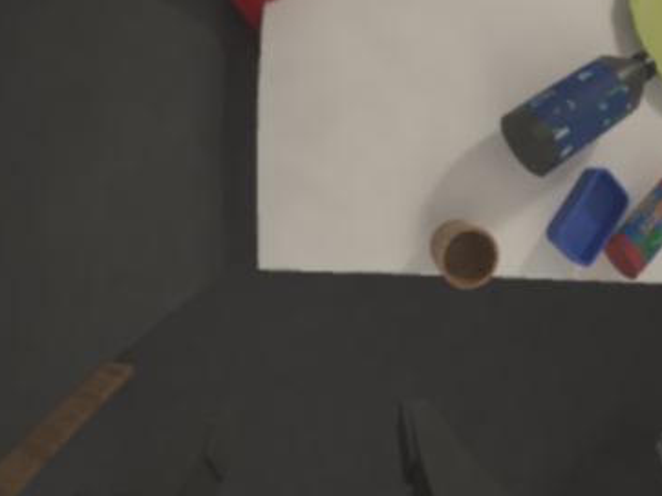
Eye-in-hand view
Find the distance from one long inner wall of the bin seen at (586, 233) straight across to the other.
0.048m
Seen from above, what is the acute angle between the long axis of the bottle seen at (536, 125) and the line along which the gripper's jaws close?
35 degrees
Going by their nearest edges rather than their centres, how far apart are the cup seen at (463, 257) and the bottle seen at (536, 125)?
0.071m
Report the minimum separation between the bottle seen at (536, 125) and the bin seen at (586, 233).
0.028m
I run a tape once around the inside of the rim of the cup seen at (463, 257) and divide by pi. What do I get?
0.045m
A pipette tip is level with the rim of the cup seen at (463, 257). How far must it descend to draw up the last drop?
0.041m
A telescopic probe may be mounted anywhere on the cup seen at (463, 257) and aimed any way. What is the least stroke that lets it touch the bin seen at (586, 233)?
0.069m
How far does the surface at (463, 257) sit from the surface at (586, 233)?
0.137m
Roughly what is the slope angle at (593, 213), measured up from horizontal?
1 degree
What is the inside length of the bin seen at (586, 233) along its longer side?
0.085m
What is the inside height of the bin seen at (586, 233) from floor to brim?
0.021m
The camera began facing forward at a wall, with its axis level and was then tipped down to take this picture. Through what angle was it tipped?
78 degrees
